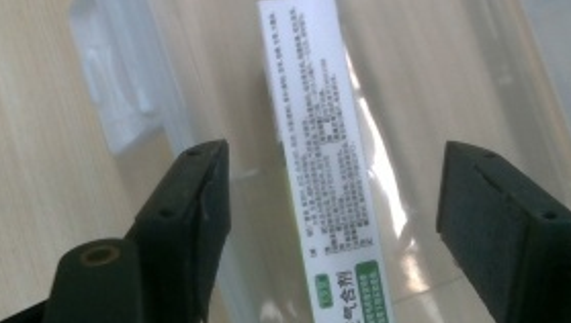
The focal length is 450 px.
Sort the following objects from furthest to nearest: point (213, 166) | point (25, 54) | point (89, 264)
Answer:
point (25, 54)
point (213, 166)
point (89, 264)

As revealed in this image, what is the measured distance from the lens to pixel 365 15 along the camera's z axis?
25.0 centimetres

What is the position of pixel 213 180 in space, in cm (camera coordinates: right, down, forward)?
(-1.4, 0.4, 8.9)

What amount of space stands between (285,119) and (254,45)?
11.2cm

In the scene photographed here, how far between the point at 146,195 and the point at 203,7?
11.0 cm

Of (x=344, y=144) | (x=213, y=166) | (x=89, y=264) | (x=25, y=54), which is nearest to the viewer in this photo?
(x=89, y=264)

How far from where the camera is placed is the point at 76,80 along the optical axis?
0.806 feet

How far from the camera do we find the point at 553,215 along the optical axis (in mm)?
71

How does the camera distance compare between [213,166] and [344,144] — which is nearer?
[213,166]

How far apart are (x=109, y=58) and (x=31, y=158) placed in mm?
102

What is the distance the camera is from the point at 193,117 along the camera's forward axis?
9.73 inches

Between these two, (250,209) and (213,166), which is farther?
(250,209)

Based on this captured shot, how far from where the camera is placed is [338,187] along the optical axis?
0.15m

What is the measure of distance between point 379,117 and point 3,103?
209mm

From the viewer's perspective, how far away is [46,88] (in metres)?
0.25

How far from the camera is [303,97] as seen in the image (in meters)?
0.15

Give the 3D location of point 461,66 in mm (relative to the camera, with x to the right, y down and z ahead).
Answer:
(101, -55, 251)

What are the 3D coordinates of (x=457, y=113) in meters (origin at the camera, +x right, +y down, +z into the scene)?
(0.098, -0.027, 0.251)

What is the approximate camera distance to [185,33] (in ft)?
0.81

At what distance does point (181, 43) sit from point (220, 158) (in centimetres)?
17.1

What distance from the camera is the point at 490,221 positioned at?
3.24 inches

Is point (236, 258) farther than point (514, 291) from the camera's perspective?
Yes

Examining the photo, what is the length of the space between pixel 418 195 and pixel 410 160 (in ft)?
0.07
